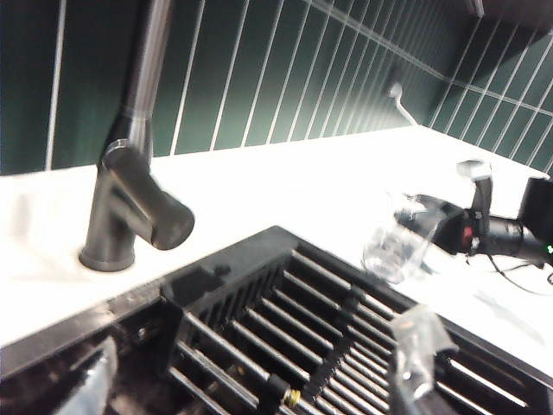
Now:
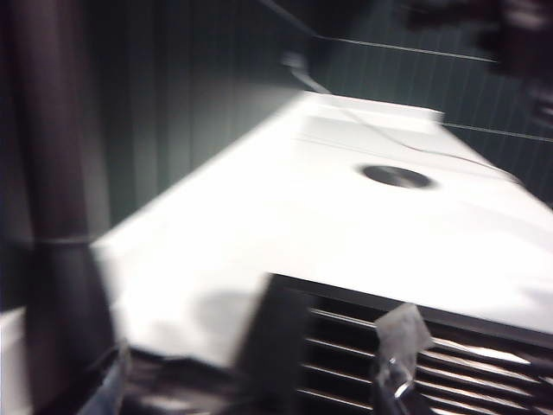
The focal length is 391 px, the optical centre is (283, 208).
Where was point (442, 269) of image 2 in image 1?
[422, 272]
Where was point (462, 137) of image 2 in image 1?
out of view
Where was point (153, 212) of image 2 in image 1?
[212, 156]
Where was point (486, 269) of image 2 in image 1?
[463, 286]
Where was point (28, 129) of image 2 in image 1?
[132, 57]
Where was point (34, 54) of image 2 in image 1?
[142, 27]
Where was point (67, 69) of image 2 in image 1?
[154, 36]
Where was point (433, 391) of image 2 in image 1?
[360, 340]
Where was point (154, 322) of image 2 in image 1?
hidden
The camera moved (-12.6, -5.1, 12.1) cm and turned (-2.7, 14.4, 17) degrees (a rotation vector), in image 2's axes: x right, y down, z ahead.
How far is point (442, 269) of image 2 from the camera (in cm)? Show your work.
Match in image 1: (422, 272)
Lens distortion: small
Without the rotation = (422, 272) rotated by (2.7, -14.4, -17) degrees = (328, 224)
Disparity in x = 328 - 442 = -114 px
Pixels from centre = 328 - 283 = 45 px
Depth = (focal length * move right - pixels from centre * move ahead) / disparity = (391 * (-12.6) - 45 * 12.1) / (-114) = (-4926.6 - 544.5) / (-114) = -5471.1 / (-114) = 48.0 cm
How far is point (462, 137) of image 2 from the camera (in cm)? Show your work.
Match in image 1: out of view, so can't triangulate
Depth ~ 183.3 cm
